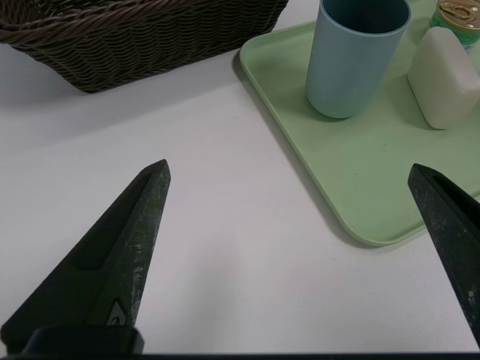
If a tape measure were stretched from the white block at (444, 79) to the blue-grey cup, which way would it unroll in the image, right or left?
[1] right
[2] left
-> [2] left
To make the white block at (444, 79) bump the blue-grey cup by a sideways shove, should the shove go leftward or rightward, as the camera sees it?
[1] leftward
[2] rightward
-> [1] leftward
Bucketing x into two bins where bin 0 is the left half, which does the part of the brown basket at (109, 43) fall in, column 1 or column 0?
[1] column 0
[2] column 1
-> [1] column 0
